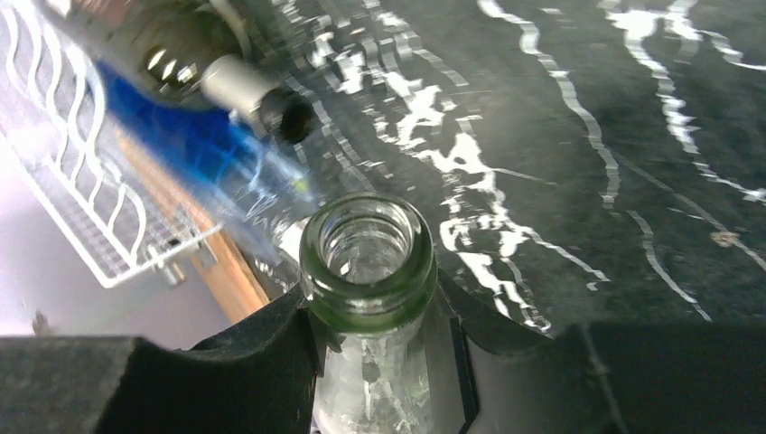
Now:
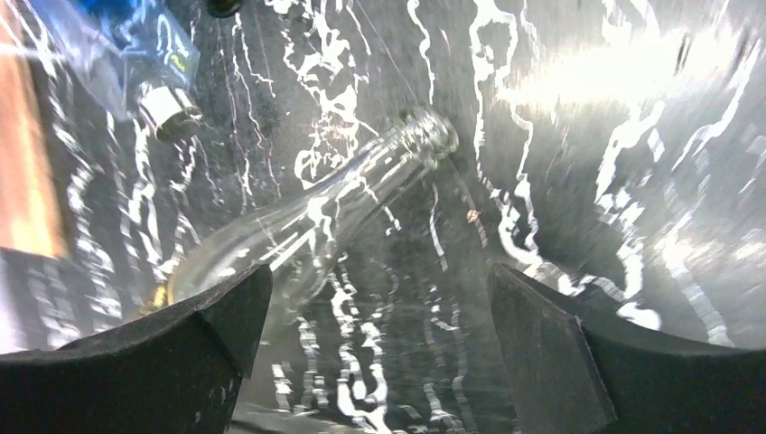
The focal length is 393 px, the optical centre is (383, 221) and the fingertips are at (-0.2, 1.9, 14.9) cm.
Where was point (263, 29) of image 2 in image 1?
[349, 116]
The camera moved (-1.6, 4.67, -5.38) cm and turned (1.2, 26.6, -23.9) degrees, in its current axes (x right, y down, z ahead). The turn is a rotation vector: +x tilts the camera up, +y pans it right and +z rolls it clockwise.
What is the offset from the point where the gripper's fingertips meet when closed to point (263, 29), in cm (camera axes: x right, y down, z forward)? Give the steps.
Same point in image 1: (349, 116)
Lens distortion: small
Without the rotation = (349, 116) rotated by (-1.2, -26.6, 23.9) degrees = (203, 65)
Shift in x = 203 − 263 = -60 px
Pixels from centre = 203 − 383 = -180 px
Depth = (focal length × move right − pixels from centre × move ahead) / shift = (393 × (-1.6) − (-180) × (-5.38)) / (-60) = (-628.8 − 968.4) / (-60) = -1597.2 / (-60) = 26.6 cm
Right of the camera ≈ -8.3 cm
Down from the camera ≈ -13.1 cm
Offset = (right, down, depth) − fingertips = (-8.3, -13.1, 26.6) − (-0.2, 1.9, 14.9) = (-8.1, -15.0, 11.7) cm
Between the fingers? no
